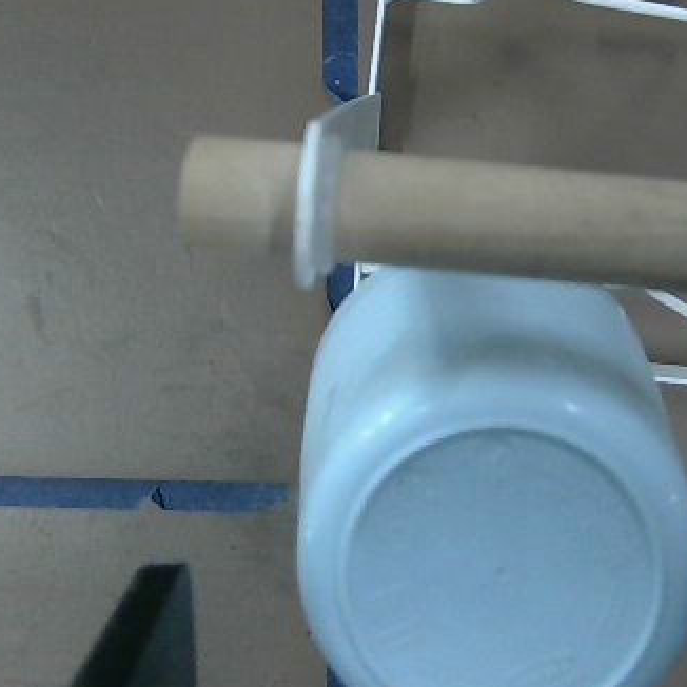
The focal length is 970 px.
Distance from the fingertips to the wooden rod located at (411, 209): 3.1 in.
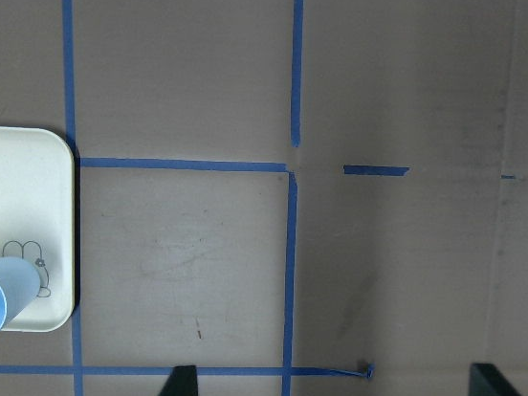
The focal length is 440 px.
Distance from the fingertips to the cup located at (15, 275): 16.2 in.
